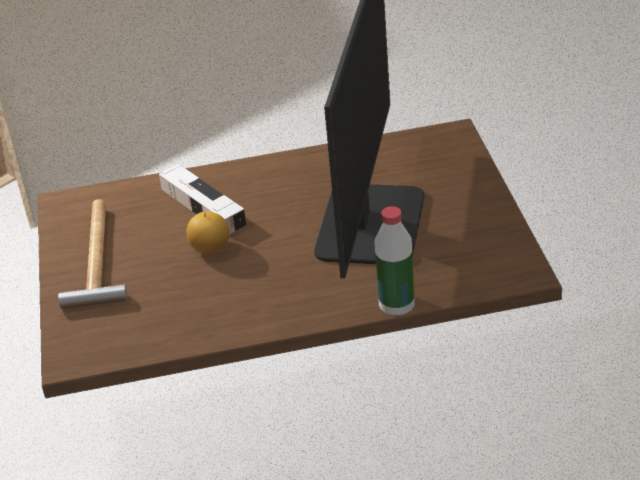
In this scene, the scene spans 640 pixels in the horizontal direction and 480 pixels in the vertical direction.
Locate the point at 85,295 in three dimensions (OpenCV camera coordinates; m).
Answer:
(-0.389, 0.092, 2.110)

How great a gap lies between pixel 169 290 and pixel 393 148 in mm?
548

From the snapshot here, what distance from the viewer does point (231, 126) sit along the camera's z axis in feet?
12.204

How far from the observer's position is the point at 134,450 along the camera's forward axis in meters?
2.728

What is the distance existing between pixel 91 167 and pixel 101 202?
132.2cm

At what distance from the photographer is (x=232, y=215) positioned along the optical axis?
7.327 feet

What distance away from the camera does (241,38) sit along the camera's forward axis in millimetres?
4136

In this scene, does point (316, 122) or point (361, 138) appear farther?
point (316, 122)

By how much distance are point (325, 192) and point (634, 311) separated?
3.216 ft

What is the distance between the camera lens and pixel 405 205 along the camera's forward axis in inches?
88.89

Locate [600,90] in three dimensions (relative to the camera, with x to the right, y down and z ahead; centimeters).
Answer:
(81.8, -43.6, 370.7)

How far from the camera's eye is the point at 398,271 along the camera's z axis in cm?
198.8

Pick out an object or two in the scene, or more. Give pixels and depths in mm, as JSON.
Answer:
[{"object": "box", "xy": [201, 196], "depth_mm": 2284}, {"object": "monitor", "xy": [358, 147], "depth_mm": 2047}]

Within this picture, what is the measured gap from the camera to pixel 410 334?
294.6 cm

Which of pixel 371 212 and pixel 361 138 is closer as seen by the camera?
pixel 361 138

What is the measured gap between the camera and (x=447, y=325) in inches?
116.52

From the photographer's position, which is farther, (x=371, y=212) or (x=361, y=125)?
(x=371, y=212)

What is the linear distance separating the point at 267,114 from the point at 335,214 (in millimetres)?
1882
